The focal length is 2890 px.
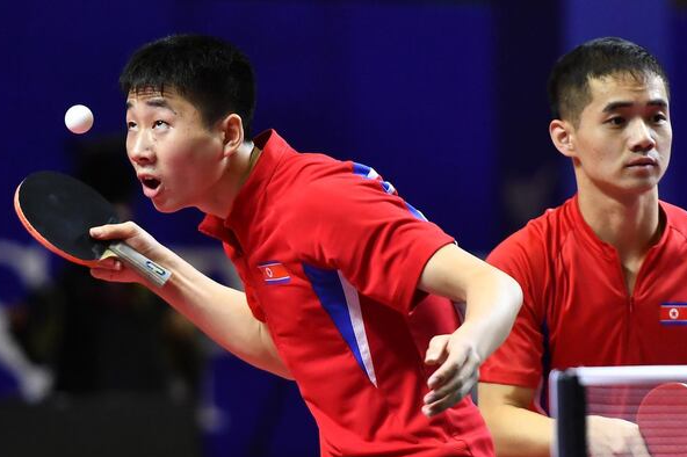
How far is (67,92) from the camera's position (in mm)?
16653

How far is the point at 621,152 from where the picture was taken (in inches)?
293

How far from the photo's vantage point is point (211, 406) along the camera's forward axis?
17.0 m

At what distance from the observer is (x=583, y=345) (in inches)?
298

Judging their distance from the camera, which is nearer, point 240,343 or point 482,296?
point 482,296

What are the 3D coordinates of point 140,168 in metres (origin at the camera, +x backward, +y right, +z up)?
(-6.64, -0.47, 0.14)

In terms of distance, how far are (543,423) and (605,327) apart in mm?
576

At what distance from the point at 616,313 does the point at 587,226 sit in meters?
0.28

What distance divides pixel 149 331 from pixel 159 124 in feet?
26.9

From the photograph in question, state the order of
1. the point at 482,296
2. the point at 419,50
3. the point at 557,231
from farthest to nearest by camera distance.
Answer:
the point at 419,50 > the point at 557,231 > the point at 482,296

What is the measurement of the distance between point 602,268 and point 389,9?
390 inches

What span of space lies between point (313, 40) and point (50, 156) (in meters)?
1.83

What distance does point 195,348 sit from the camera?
54.4 ft

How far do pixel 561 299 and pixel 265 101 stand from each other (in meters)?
9.88

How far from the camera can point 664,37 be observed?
15098mm

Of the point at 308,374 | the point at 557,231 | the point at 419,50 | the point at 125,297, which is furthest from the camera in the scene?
the point at 419,50

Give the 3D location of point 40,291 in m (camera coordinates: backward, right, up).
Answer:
(-15.71, -1.65, -0.34)

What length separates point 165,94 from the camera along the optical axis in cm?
666

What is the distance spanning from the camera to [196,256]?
54.7 ft

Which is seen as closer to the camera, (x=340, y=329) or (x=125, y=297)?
(x=340, y=329)

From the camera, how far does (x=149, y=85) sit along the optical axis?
6.69m

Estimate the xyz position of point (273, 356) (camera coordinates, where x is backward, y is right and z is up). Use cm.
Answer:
(-723, -18, -32)
